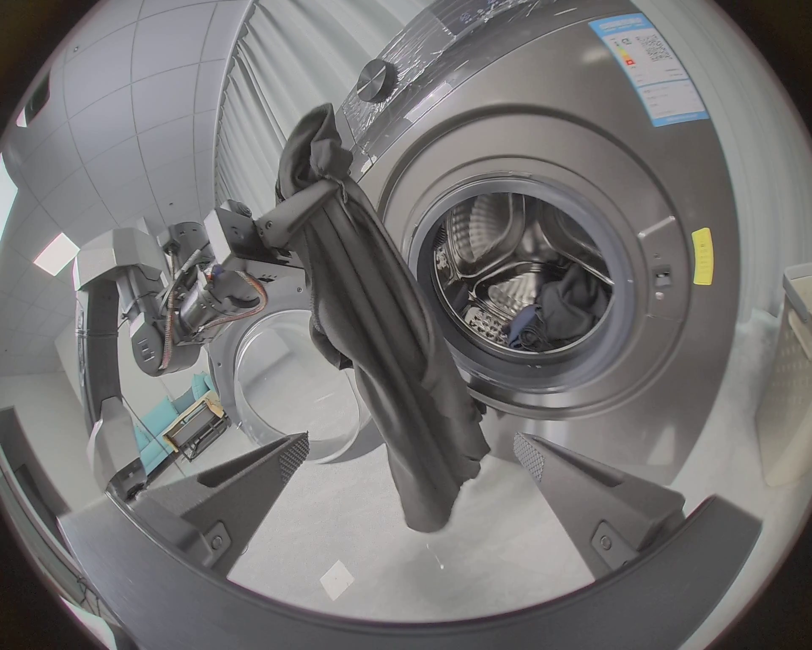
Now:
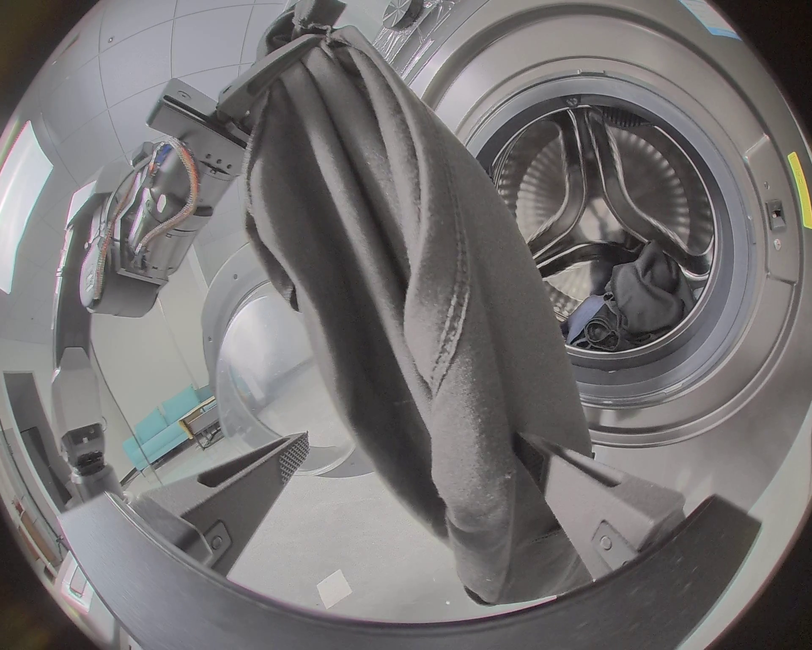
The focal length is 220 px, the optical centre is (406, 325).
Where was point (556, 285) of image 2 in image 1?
[504, 290]
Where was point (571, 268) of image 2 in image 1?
[514, 279]
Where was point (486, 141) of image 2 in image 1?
[439, 216]
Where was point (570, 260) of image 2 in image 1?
[513, 273]
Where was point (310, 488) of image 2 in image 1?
[311, 478]
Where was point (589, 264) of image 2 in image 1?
[529, 275]
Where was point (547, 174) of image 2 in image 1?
[493, 203]
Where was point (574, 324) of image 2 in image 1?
[513, 329]
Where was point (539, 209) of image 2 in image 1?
[489, 227]
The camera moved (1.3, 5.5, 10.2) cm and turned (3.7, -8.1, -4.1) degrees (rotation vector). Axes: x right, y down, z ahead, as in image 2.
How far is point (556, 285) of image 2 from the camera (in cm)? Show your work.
Match in image 1: (504, 290)
Lens distortion: too large to triangulate
Estimated depth: about 44.5 cm
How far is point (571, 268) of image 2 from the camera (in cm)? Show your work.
Match in image 1: (514, 279)
Lens distortion: too large to triangulate
Estimated depth: about 39.8 cm
